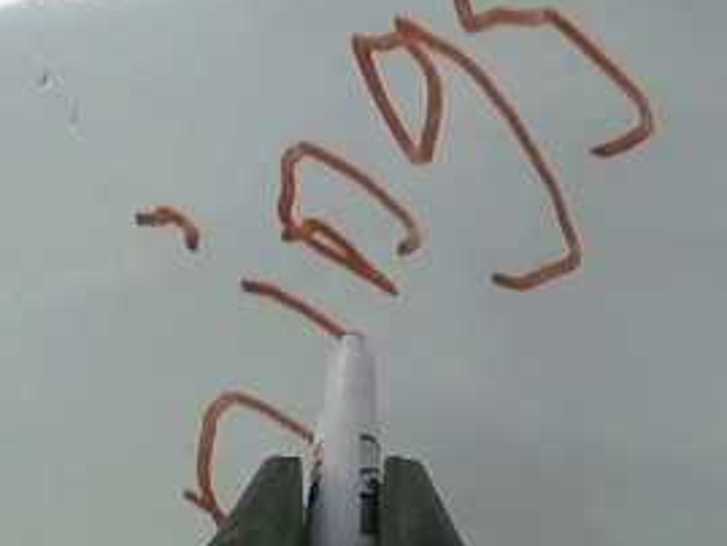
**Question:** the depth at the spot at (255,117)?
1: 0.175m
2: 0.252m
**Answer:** 2: 0.252m

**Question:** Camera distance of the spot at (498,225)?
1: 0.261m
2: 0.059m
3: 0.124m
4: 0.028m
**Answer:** 1: 0.261m

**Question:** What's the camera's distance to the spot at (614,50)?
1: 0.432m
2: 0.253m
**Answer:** 2: 0.253m

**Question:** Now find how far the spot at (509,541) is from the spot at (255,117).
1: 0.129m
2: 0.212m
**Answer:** 1: 0.129m

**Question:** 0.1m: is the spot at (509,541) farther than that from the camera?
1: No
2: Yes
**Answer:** 2: Yes

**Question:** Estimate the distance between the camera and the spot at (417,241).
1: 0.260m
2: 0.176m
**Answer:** 1: 0.260m

